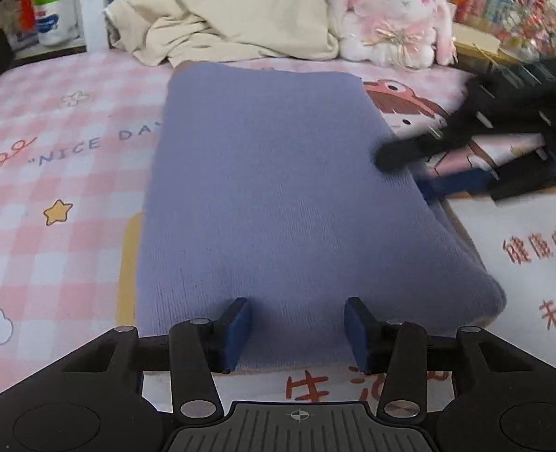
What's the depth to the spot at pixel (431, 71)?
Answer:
18.3 inches
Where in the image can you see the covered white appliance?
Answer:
There isn't a covered white appliance in this view.
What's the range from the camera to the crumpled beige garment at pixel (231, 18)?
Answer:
15.6 inches
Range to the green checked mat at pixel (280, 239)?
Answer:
I'd need a view that shows the green checked mat, and this one doesn't.
